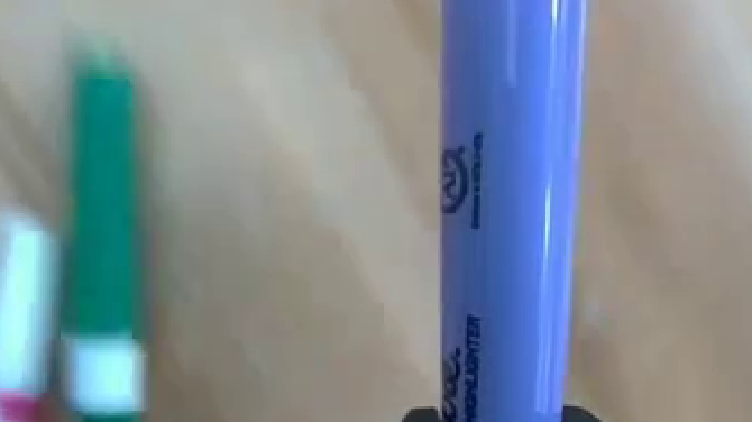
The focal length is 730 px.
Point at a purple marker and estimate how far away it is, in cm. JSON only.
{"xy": [512, 66], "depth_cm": 7.7}
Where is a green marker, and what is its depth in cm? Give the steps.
Pixel: (102, 310)
Endpoints: (68, 323), (140, 323)
Apparent span = 140 - 68 = 72 px
True span ≈ 1.2 cm
Depth = focal length * true span / apparent span = 730 * 1.2 / 72 = 12.2 cm
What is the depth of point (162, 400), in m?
0.132
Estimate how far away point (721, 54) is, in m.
0.138
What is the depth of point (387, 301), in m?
0.135
